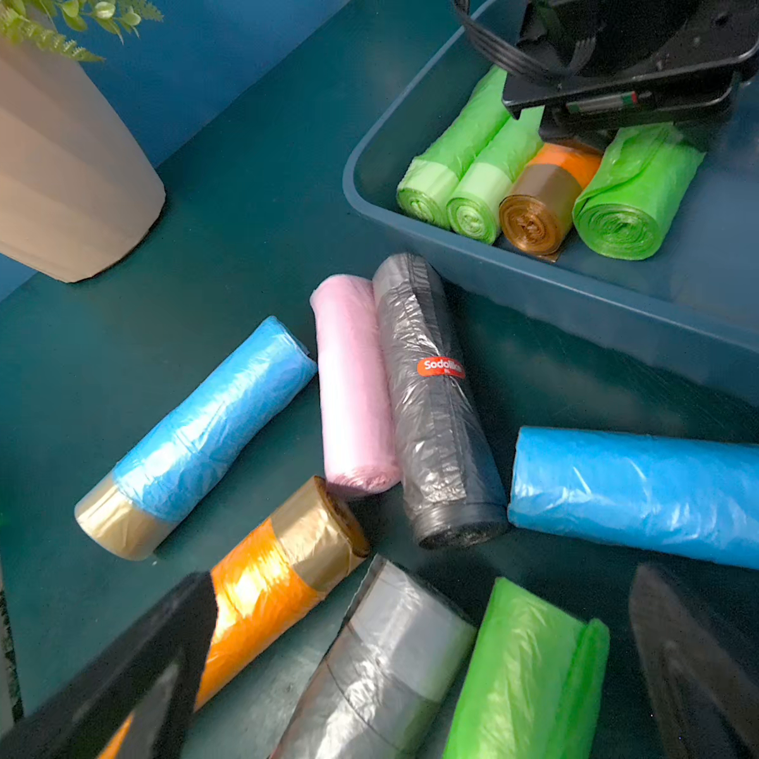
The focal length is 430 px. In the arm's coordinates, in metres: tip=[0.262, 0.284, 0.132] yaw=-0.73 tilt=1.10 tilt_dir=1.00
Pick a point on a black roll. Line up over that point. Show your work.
Black roll: at (450, 472)
Spot straight below the gripper: (484, 641)
Gap right in the image: about -0.007 m
Gap up in the image: about 0.059 m
Image right, in the arm's axes = (cos(yaw), sin(yaw)) = (cos(-0.73), sin(-0.73)) = (0.745, -0.667)
Image up, in the arm's axes = (-sin(yaw), cos(yaw)) = (0.667, 0.745)
Move = gap right * image right + gap up * image up = -0.007 * (0.745, -0.667) + 0.059 * (0.667, 0.745) = (0.034, 0.049) m
Target = tip + move = (0.262, 0.284) + (0.034, 0.049) = (0.296, 0.333) m
Length of the move = sqrt(0.034^2 + 0.049^2) = 0.060 m
Already lined up (within 0.02 m)? 0.060 >= 0.02, so no
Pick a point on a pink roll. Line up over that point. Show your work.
Pink roll: at (357, 412)
Spot straight below the gripper: (484, 641)
Gap right in the image: about -0.059 m
Gap up in the image: about 0.100 m
Image right, in the arm's axes = (cos(yaw), sin(yaw)) = (cos(-0.73), sin(-0.73)) = (0.745, -0.667)
Image up, in the arm's axes = (-sin(yaw), cos(yaw)) = (0.667, 0.745)
Move = gap right * image right + gap up * image up = -0.059 * (0.745, -0.667) + 0.100 * (0.667, 0.745) = (0.023, 0.114) m
Target = tip + move = (0.262, 0.284) + (0.023, 0.114) = (0.285, 0.398) m
Length of the move = sqrt(0.023^2 + 0.114^2) = 0.116 m
Already lined up (within 0.02 m)? 0.116 >= 0.02, so no
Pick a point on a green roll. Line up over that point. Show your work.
Green roll: at (627, 207)
Spot straight below the gripper: (484, 641)
Gap right in the image: about 0.096 m
Gap up in the image: about 0.180 m
Image right, in the arm's axes = (cos(yaw), sin(yaw)) = (cos(-0.73), sin(-0.73)) = (0.745, -0.667)
Image up, in the arm's axes = (-sin(yaw), cos(yaw)) = (0.667, 0.745)
Move = gap right * image right + gap up * image up = 0.096 * (0.745, -0.667) + 0.180 * (0.667, 0.745) = (0.192, 0.070) m
Target = tip + move = (0.262, 0.284) + (0.192, 0.070) = (0.454, 0.354) m
Length of the move = sqrt(0.192^2 + 0.070^2) = 0.204 m
Already lined up (within 0.02 m)? 0.204 >= 0.02, so no
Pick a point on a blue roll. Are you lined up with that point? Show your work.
Blue roll: at (757, 507)
Spot straight below the gripper: (484, 641)
Gap right in the image: about 0.101 m
Gap up in the image: about 0.037 m
Image right, in the arm's axes = (cos(yaw), sin(yaw)) = (cos(-0.73), sin(-0.73)) = (0.745, -0.667)
Image up, in the arm's axes = (-sin(yaw), cos(yaw)) = (0.667, 0.745)
Move = gap right * image right + gap up * image up = 0.101 * (0.745, -0.667) + 0.037 * (0.667, 0.745) = (0.100, -0.040) m
Target = tip + move = (0.262, 0.284) + (0.100, -0.040) = (0.362, 0.244) m
Length of the move = sqrt(0.100^2 + (-0.040)^2) = 0.108 m
Lined up (within 0.02 m)? 0.108 >= 0.02, so no
